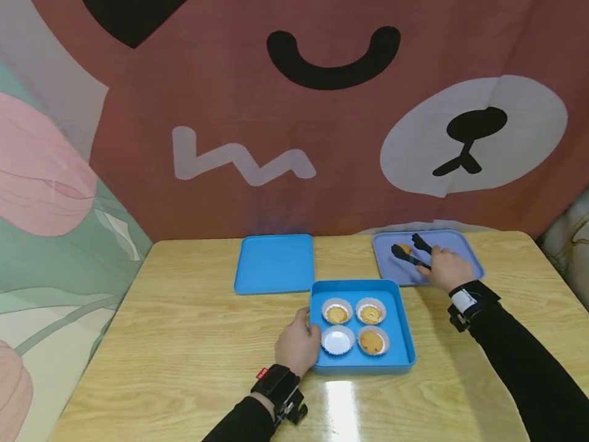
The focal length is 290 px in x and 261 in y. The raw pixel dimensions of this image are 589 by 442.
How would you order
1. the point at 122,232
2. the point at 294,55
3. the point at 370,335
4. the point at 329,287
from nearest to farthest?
1. the point at 294,55
2. the point at 370,335
3. the point at 329,287
4. the point at 122,232

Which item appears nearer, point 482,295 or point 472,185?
point 482,295

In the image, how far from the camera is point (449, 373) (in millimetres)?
499

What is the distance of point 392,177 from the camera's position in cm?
58.9

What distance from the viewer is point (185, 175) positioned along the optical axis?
624mm

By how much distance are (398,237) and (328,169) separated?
293 mm

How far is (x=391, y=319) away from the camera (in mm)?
577

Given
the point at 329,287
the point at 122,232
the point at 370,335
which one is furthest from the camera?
the point at 122,232

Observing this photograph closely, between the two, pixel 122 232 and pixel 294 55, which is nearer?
pixel 294 55

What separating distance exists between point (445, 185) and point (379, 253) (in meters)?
0.232

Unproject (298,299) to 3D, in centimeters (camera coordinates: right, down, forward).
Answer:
(1.0, 19.2, 64.3)

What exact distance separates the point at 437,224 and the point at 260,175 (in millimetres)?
467

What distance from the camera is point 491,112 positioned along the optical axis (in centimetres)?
47.9

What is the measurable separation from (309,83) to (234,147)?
197 millimetres

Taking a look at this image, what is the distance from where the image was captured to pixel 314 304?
0.610m

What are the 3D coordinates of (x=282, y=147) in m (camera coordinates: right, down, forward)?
(-0.022, -0.151, 0.541)

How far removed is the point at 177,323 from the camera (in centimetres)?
62.7

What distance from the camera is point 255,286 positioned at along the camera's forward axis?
0.672 metres

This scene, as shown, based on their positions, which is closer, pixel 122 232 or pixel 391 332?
pixel 391 332

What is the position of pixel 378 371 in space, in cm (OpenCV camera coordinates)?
(15.3, 30.6, 52.1)

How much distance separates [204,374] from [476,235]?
73.3 cm

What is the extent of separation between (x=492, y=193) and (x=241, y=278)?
0.619 meters

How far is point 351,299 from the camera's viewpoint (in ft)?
2.006
